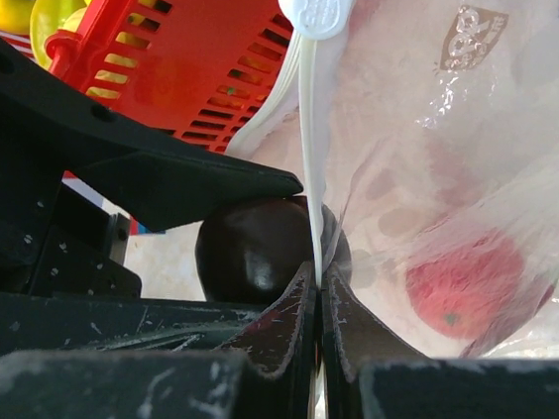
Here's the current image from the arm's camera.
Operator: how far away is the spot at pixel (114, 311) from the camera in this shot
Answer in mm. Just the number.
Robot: 130
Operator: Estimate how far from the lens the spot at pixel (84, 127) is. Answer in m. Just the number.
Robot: 0.157
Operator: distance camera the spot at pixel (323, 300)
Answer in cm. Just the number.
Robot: 10.8
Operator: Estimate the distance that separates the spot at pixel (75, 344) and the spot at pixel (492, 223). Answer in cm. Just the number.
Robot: 26.6
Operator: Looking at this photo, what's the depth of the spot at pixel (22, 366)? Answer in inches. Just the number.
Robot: 1.4
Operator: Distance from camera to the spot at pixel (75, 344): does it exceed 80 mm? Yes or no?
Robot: yes
